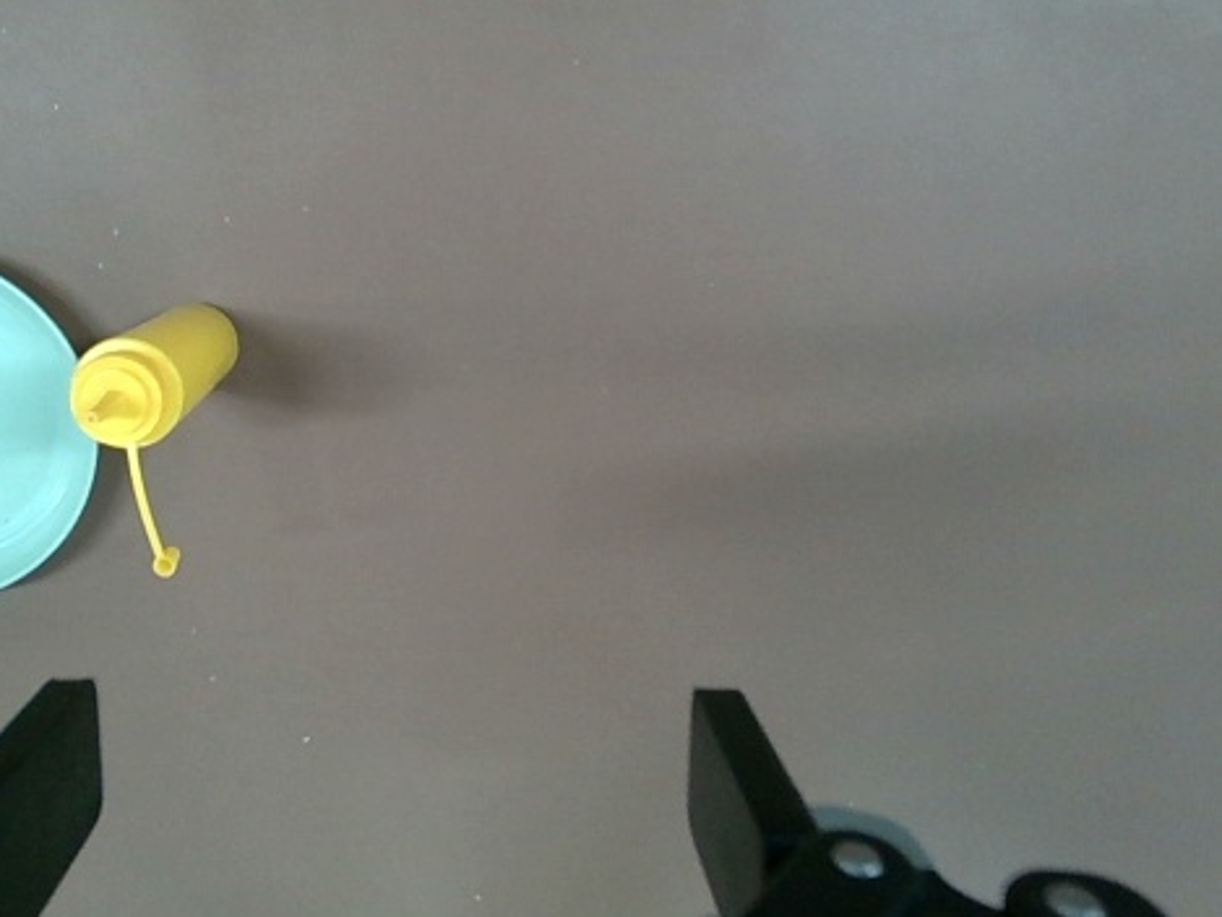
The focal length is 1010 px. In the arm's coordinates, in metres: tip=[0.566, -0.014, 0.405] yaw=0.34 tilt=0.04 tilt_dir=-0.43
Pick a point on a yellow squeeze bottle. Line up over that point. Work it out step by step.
Yellow squeeze bottle: at (147, 376)
Where the gripper would land: (425, 348)
Gap right in the image ≈ -0.114 m
Gap up in the image ≈ 0.012 m, after correcting for the viewing angle (in raw pixels, the point is below the landing spot)
Image right, in the arm's axes = (cos(yaw), sin(yaw)) = (cos(0.34), sin(0.34)) = (0.943, 0.333)
Image up, in the arm's axes = (-sin(yaw), cos(yaw)) = (-0.333, 0.943)
Move = gap right × image right + gap up × image up = -0.114 × (0.943, 0.333) + 0.012 × (-0.333, 0.943) = (-0.111, -0.027) m
Goal = tip + move = (0.566, -0.014) + (-0.111, -0.027) = (0.455, -0.041) m
Length of the move = √((-0.111)² + (-0.027)²) = 0.114 m
Lined up already (within 0.02 m)? 0.114 ≥ 0.02, so no
